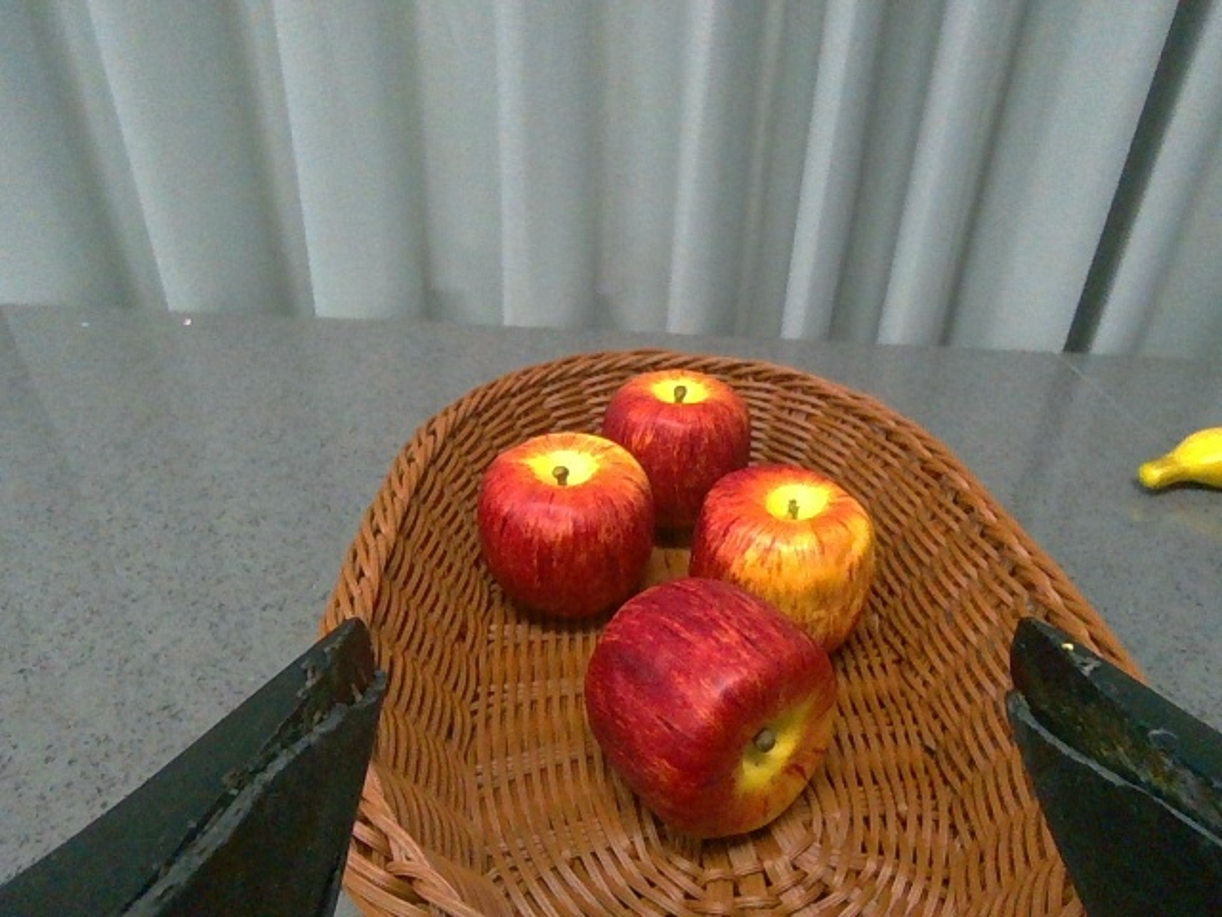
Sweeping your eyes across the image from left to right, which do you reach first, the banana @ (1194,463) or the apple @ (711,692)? the apple
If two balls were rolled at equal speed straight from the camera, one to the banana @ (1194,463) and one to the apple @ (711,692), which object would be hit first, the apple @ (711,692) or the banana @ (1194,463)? the apple
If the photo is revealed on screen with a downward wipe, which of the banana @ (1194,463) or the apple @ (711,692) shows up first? the banana
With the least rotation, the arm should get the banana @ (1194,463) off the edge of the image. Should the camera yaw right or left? left
